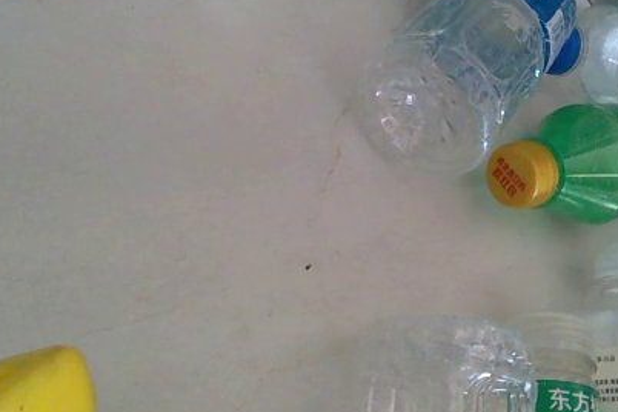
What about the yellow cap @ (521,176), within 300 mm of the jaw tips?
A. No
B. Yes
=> B
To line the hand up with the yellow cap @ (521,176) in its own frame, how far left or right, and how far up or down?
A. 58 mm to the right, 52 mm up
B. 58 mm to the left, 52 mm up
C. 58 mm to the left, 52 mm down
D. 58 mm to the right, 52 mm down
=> D
